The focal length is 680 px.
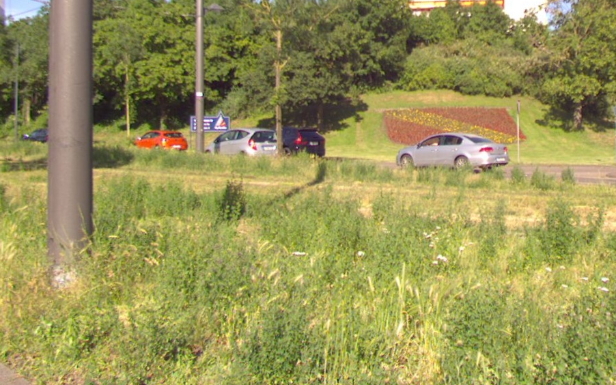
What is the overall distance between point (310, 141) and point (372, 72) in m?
21.2

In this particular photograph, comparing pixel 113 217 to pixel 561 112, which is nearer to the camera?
pixel 113 217

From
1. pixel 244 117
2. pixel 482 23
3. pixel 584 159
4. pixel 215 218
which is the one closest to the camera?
pixel 215 218

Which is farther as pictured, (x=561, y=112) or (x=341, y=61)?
(x=561, y=112)

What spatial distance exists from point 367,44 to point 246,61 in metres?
10.5

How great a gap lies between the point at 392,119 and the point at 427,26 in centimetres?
1302

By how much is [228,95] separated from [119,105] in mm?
20576

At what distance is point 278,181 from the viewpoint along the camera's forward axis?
18601mm

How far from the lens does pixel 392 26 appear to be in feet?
164

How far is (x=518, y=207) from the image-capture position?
40.3 ft

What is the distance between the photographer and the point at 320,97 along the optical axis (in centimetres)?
4245

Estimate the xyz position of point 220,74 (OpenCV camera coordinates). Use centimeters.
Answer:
(-675, -902, 5404)

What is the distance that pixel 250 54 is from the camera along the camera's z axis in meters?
55.7

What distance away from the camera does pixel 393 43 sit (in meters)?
50.8

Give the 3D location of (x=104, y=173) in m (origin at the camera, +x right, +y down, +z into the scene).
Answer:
(-5.97, -0.62, 21.55)

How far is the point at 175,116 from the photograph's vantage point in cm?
5892

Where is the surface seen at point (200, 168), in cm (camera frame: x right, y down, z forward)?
(-317, -76, 2132)

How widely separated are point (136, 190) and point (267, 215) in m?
2.66

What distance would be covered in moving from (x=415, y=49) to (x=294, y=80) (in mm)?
17538

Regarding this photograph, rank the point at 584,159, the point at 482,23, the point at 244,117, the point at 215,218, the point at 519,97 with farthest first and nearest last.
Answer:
the point at 482,23
the point at 519,97
the point at 244,117
the point at 584,159
the point at 215,218

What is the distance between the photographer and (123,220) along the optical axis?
7.91m

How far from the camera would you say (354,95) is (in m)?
44.8

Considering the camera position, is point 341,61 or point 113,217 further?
point 341,61
